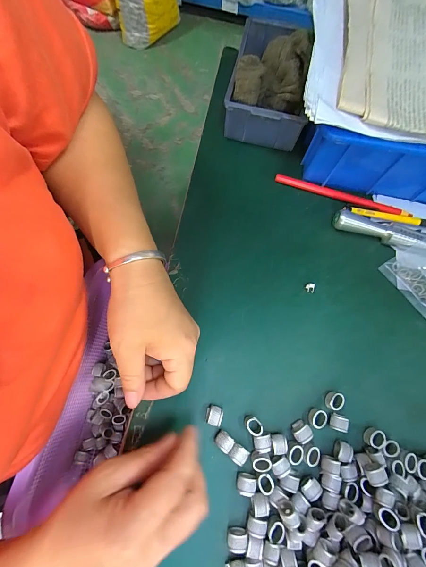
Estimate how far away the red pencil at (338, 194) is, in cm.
32.1
